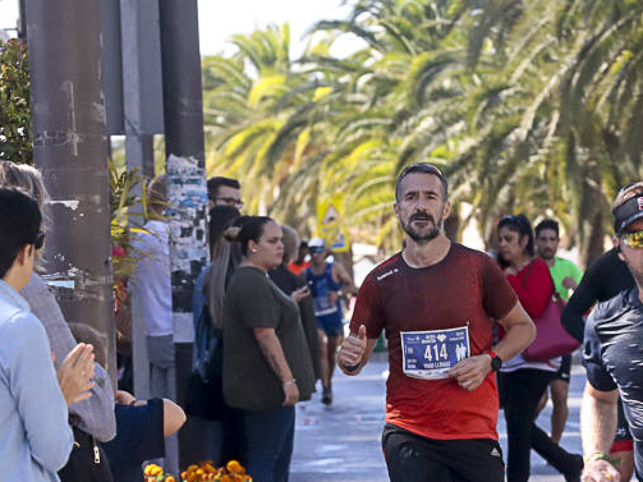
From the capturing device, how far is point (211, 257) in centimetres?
2407

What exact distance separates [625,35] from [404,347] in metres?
42.6

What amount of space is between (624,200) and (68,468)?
185cm

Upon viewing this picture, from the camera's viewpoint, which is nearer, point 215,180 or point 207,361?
point 207,361

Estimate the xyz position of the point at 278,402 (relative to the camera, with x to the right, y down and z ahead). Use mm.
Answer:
(-254, 941, 20522)

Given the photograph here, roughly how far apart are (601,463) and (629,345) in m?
0.52

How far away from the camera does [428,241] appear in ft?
44.9

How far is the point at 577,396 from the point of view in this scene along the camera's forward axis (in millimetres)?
42313

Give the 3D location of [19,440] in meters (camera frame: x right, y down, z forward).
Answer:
(-0.70, 0.46, 8.14)

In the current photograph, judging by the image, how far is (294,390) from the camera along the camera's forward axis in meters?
20.3

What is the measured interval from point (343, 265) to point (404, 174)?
56.3m

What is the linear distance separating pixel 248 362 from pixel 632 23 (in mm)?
35498

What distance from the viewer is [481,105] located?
71.5 metres

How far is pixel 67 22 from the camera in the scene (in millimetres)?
12261

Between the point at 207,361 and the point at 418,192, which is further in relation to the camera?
the point at 207,361

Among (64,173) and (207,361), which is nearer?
(64,173)

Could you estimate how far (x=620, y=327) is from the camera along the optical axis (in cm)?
1001

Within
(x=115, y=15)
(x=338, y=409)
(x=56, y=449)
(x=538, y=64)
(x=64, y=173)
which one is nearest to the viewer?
(x=56, y=449)

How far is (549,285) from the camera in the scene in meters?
23.7

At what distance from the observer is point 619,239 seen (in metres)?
10.0

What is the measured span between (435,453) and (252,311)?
22.3 ft

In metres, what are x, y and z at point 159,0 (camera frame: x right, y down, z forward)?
(-0.97, -1.44, 21.09)

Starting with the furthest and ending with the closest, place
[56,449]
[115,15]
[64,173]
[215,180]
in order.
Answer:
[215,180]
[115,15]
[64,173]
[56,449]
